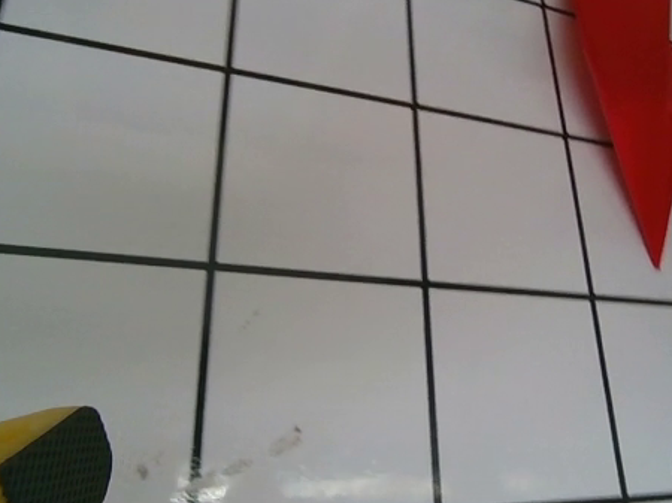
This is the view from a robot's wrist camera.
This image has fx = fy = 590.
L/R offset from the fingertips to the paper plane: 16 centimetres right.
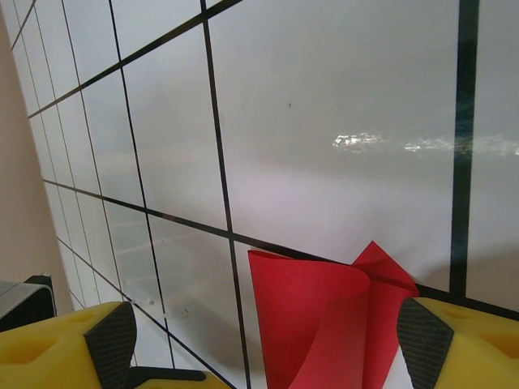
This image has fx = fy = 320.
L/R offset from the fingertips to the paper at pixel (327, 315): 2 centimetres right.
